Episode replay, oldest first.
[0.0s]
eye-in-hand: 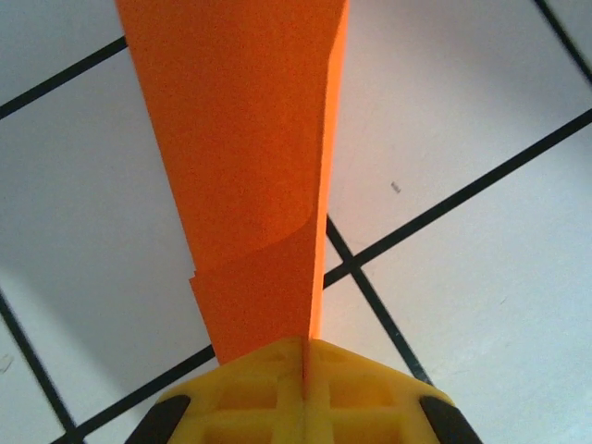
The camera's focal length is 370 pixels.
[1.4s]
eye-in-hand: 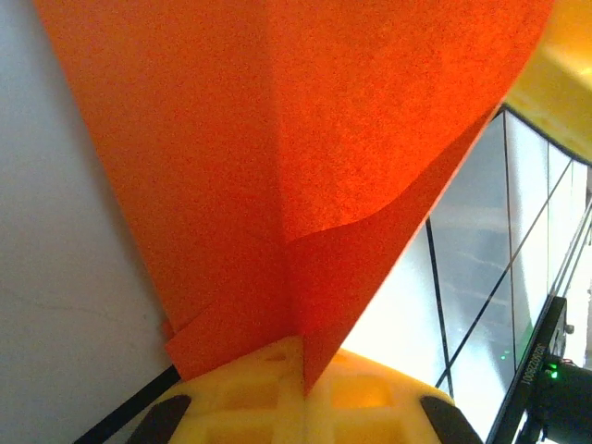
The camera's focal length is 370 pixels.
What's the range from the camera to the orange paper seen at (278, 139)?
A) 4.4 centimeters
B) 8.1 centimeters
B)
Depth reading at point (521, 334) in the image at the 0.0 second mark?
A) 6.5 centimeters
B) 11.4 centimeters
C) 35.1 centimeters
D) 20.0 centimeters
B)
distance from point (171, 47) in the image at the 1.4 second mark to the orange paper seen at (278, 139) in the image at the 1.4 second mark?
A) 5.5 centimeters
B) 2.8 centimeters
B)
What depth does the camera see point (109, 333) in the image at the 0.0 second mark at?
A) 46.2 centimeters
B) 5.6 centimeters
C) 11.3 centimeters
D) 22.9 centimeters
C)
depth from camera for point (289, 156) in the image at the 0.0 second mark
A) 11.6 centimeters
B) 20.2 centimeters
A)
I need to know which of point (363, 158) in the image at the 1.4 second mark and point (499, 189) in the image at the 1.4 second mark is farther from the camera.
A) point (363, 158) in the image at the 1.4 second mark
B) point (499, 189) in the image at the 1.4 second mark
B)
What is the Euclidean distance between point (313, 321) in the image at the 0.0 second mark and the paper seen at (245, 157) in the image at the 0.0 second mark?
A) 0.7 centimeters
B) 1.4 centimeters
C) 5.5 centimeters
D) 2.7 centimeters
C)
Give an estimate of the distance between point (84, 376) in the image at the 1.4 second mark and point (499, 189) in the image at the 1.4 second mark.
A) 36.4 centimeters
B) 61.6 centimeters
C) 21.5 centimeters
C)
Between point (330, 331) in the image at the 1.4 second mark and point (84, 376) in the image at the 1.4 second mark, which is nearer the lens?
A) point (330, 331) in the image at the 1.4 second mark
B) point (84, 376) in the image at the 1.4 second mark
B)
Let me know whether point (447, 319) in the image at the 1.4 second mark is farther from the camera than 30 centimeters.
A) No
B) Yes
A)
